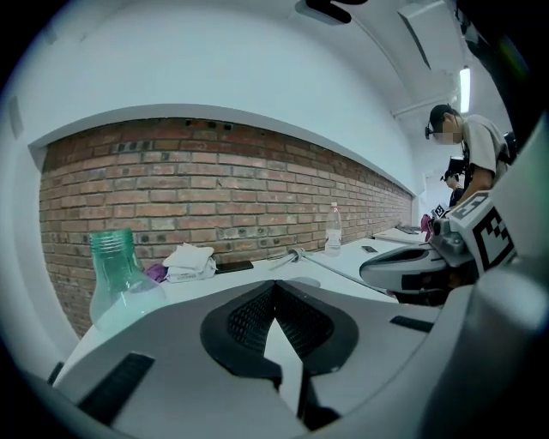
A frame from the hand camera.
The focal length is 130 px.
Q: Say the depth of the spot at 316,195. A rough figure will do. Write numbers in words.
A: seven hundred ninety-six millimetres
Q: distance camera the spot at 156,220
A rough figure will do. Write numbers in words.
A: four hundred twenty-three millimetres
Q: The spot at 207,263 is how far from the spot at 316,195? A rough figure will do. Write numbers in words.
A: seven hundred three millimetres
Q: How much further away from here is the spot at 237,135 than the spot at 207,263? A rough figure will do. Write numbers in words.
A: one hundred twenty-nine millimetres
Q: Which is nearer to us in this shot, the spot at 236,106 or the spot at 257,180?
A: the spot at 236,106
